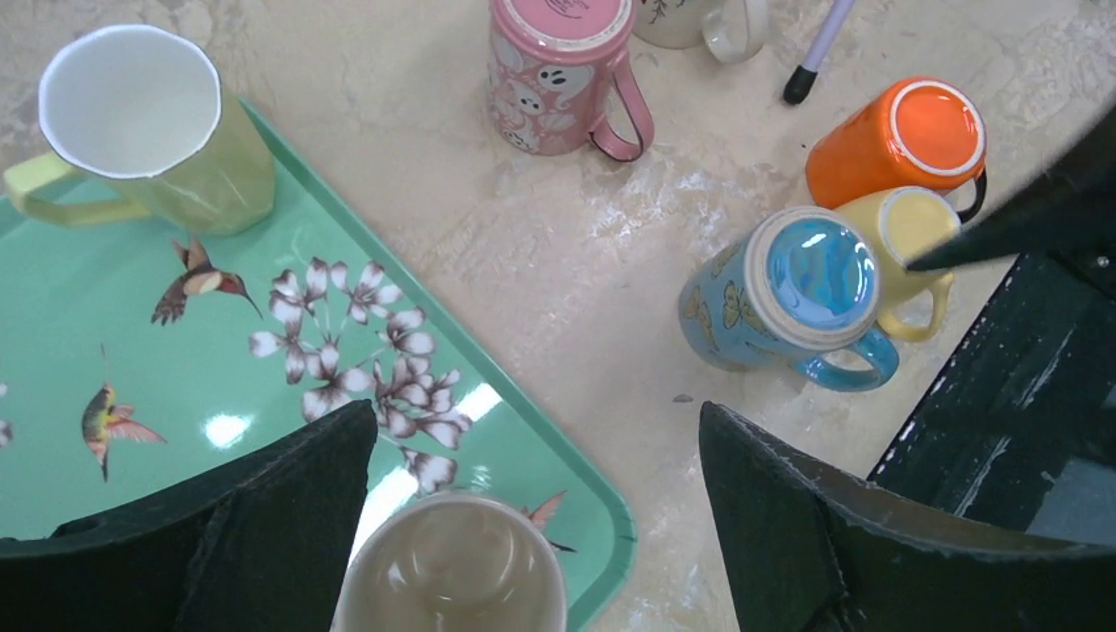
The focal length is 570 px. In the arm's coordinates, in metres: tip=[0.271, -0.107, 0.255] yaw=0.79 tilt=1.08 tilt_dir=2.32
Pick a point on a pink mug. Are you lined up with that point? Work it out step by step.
Pink mug: pixel (559, 62)
Where the gripper would land if lowered vertically: (520, 438)
Gap right in the picture ≈ 0.015 m
Gap up in the picture ≈ 0.205 m
Picture right, in the arm's axes = (cos(yaw), sin(yaw)) = (cos(0.79), sin(0.79)) = (0.704, 0.710)
Picture up, in the arm's axes = (-sin(yaw), cos(yaw)) = (-0.710, 0.704)
Move = gap right × picture right + gap up × picture up = 0.015 × (0.704, 0.710) + 0.205 × (-0.710, 0.704) = (-0.135, 0.155) m
Goal = tip + move = (0.271, -0.107) + (-0.135, 0.155) = (0.136, 0.048) m
Distance to move = √((-0.135)² + 0.155²) = 0.206 m
Lined up (within 0.02 m)? 0.206 ≥ 0.02, so no
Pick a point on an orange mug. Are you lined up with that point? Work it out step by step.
Orange mug: pixel (908, 144)
Where the gripper would land if lowered vertically: (520, 438)
Gap right in the picture ≈ 0.248 m
Gap up in the picture ≈ 0.189 m
Picture right, in the arm's axes = (cos(yaw), sin(yaw)) = (cos(0.79), sin(0.79)) = (0.704, 0.710)
Picture up, in the arm's axes = (-sin(yaw), cos(yaw)) = (-0.710, 0.704)
Move = gap right × picture right + gap up × picture up = 0.248 × (0.704, 0.710) + 0.189 × (-0.710, 0.704) = (0.040, 0.309) m
Goal = tip + move = (0.271, -0.107) + (0.040, 0.309) = (0.311, 0.202) m
Distance to move = √(0.040² + 0.309²) = 0.312 m
Lined up (within 0.02 m)? 0.312 ≥ 0.02, so no
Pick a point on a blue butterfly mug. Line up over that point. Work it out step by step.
Blue butterfly mug: pixel (781, 299)
Where the gripper would land if lowered vertically: (520, 438)
Gap right in the picture ≈ 0.136 m
Gap up in the picture ≈ 0.071 m
Picture right, in the arm's axes = (cos(yaw), sin(yaw)) = (cos(0.79), sin(0.79)) = (0.704, 0.710)
Picture up, in the arm's axes = (-sin(yaw), cos(yaw)) = (-0.710, 0.704)
Move = gap right × picture right + gap up × picture up = 0.136 × (0.704, 0.710) + 0.071 × (-0.710, 0.704) = (0.045, 0.147) m
Goal = tip + move = (0.271, -0.107) + (0.045, 0.147) = (0.316, 0.040) m
Distance to move = √(0.045² + 0.147²) = 0.154 m
Lined up before moving (within 0.02 m)? 0.154 ≥ 0.02, so no
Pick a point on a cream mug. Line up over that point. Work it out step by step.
Cream mug: pixel (454, 569)
Where the gripper would land if lowered vertically: (520, 438)
Gap right in the picture ≈ -0.029 m
Gap up in the picture ≈ -0.059 m
Picture right, in the arm's axes = (cos(yaw), sin(yaw)) = (cos(0.79), sin(0.79)) = (0.704, 0.710)
Picture up, in the arm's axes = (-sin(yaw), cos(yaw)) = (-0.710, 0.704)
Move = gap right × picture right + gap up × picture up = -0.029 × (0.704, 0.710) + (-0.059) × (-0.710, 0.704) = (0.021, -0.062) m
Goal = tip + move = (0.271, -0.107) + (0.021, -0.062) = (0.292, -0.169) m
Distance to move = √(0.021² + (-0.062)²) = 0.065 m
Lined up before moving (within 0.02 m)? 0.065 ≥ 0.02, so no
